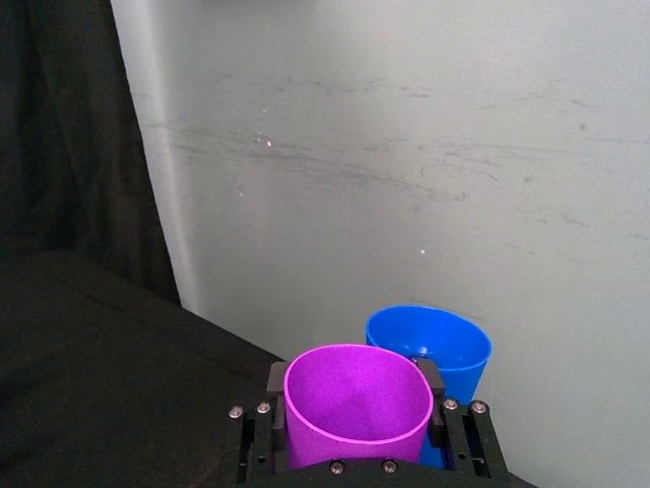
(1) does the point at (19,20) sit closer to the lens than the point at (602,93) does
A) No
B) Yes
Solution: A
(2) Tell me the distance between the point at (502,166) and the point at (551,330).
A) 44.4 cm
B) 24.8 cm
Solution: B
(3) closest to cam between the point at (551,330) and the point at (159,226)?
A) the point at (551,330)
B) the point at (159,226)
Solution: A
